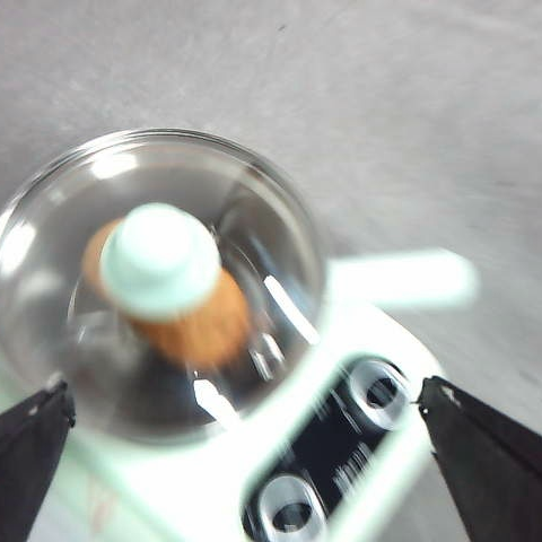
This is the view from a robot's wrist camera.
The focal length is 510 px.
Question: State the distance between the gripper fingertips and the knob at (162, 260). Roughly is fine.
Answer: 9 cm

